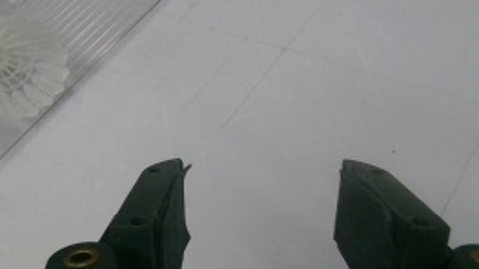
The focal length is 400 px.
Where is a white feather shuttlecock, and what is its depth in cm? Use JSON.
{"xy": [15, 40], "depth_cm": 26.4}
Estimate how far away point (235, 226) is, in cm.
19.4
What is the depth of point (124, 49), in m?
0.288
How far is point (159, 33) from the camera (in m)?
0.289
